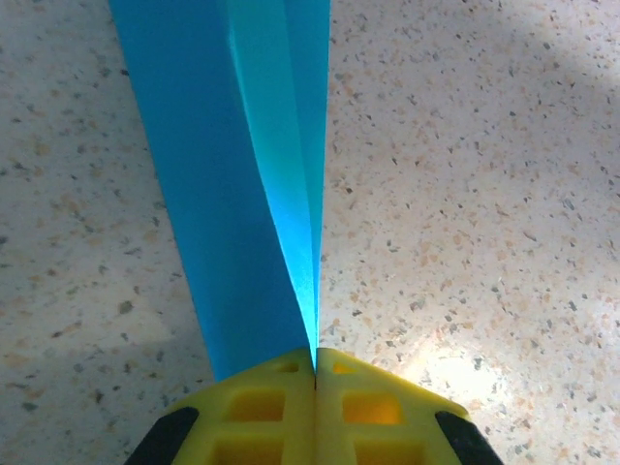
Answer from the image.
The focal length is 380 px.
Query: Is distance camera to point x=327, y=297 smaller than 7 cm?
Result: no
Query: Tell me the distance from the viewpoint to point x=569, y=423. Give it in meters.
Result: 0.128 m
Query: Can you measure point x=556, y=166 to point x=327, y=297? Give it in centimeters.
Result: 11.5 cm
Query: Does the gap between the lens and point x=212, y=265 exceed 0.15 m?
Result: no
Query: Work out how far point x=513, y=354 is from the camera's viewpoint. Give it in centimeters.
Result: 12.9 cm
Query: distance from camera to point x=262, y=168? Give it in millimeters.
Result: 100 mm
